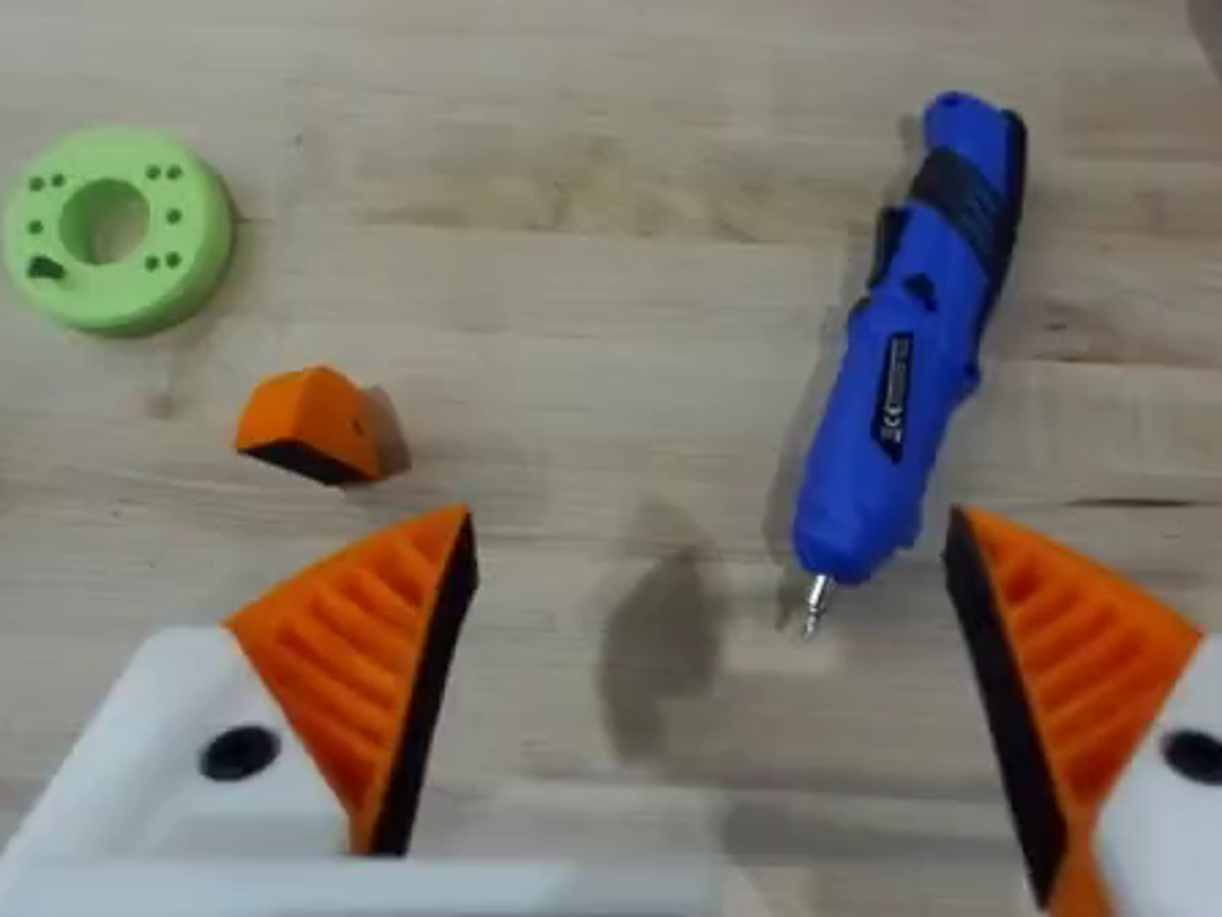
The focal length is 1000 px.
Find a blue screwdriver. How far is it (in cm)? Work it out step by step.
Pixel: (947, 233)
Opposite edges: (843, 583), (987, 105)
Size in pixels = sqrt((987 - 843)**2 + (583 - 105)**2) = 499 px
Real size ~ 20.0 cm
Distance = focal length * real size / size in pixels = 1000 * 20.0 / 499 = 40.1 cm
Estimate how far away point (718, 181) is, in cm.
43.4
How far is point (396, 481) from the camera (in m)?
0.416
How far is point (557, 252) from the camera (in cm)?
43.0
